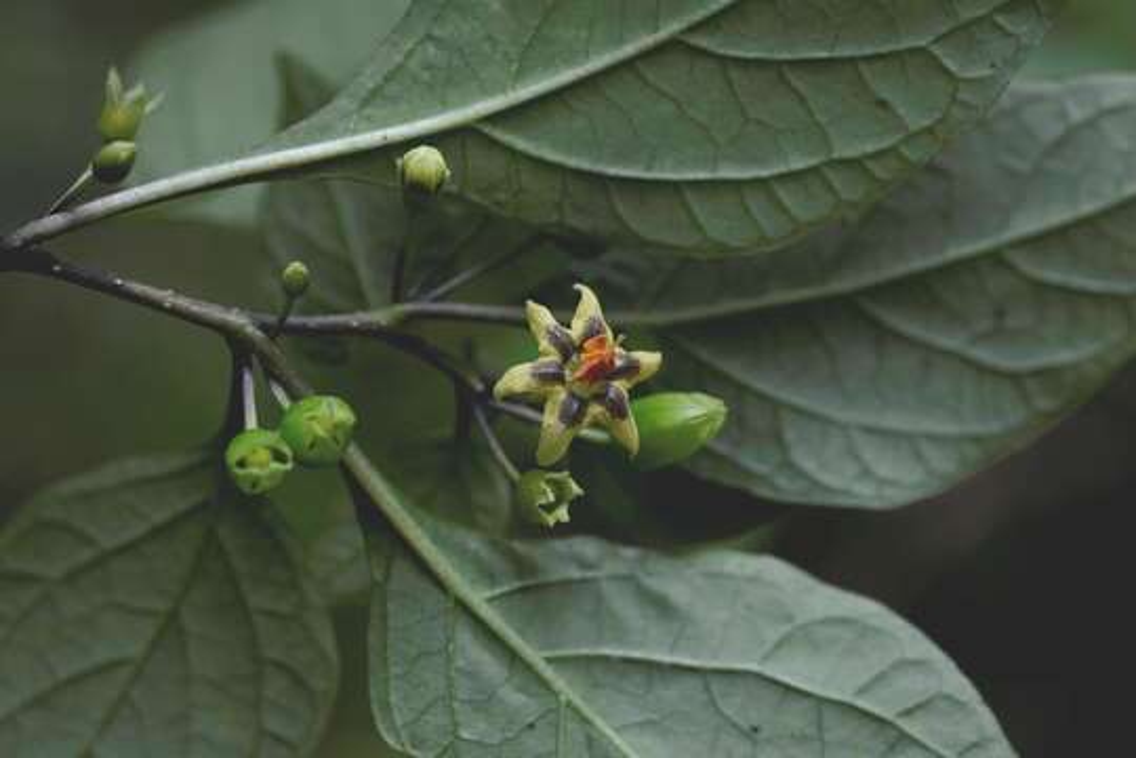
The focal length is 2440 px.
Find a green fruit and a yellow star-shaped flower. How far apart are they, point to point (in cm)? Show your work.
Green fruit: at (676, 426), depth ≈ 23.9 cm
Yellow star-shaped flower: at (579, 377), depth ≈ 23.2 cm
Offset across the image ≈ 1.1 cm
Depth offset = 23.9 − 23.2 = 0.7 cm
Straight-line distance = √(offset across the image² + depth offset²) = √(1.1² + 0.7²) = 1.3 cm
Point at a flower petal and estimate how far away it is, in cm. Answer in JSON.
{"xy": [560, 426], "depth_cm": 23.2}
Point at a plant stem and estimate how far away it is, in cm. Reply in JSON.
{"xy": [495, 443], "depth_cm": 24.6}
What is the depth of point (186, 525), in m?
0.257
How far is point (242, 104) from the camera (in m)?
0.333
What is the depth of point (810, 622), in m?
0.248
